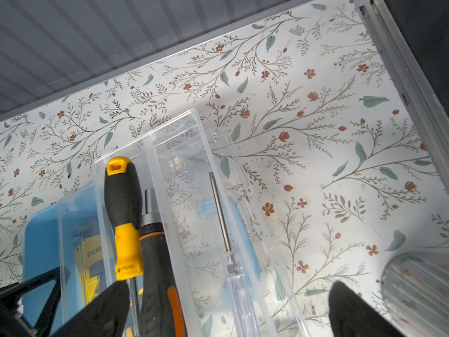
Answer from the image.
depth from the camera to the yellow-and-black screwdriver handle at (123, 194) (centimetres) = 19.3
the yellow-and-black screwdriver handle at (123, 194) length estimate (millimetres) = 105
